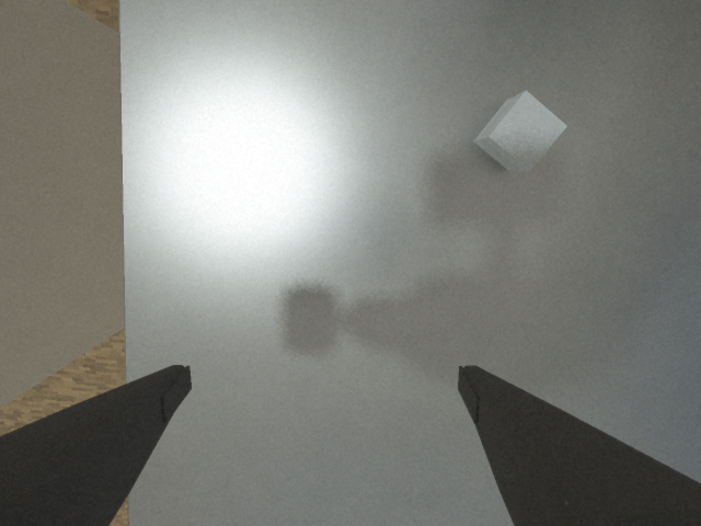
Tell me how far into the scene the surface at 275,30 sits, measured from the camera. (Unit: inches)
8.6 in.
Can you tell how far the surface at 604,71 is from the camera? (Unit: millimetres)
220 mm.
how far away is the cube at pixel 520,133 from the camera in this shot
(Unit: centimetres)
20.1 cm.
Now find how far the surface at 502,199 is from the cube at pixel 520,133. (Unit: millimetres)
42 mm.
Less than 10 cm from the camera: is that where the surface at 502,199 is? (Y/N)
N.
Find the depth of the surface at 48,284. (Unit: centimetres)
61.4 cm.
